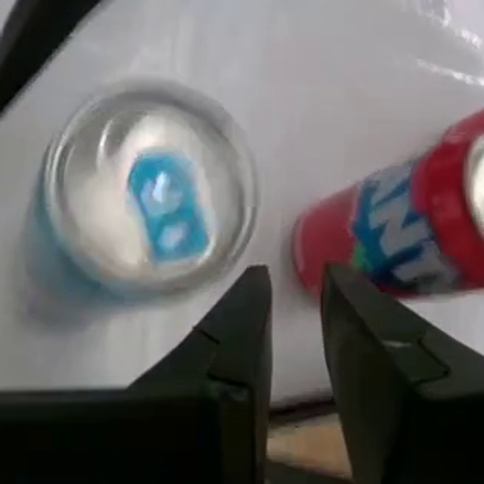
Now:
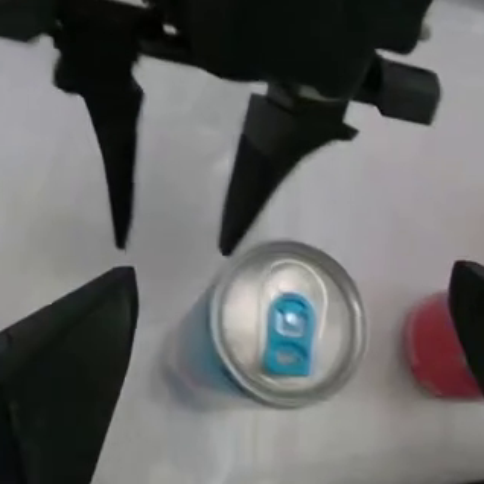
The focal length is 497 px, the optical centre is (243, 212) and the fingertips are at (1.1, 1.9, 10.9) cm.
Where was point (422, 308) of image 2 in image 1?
[313, 212]
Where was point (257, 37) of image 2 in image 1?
out of view
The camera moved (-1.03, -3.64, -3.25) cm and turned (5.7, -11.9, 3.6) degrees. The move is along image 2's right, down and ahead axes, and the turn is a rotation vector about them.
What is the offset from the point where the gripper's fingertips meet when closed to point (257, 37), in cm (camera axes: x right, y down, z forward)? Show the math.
In image 1: out of view, so can't triangulate
Depth by eye: about 13.6 cm
Right of the camera = (x - centre x) * depth / focal length = (257 - 243) * 13.6 / 497 = 0.4 cm
Down from the camera = (y - centre y) * depth / focal length = (37 - 212) * 13.6 / 497 = -4.8 cm
From the fingertips = (right, down, depth) - fingertips = (0.4, -4.8, 13.6) - (1.1, 1.9, 10.9) = (-0.7, -6.7, 2.7) cm
Would closing now pinch that exact spot? no
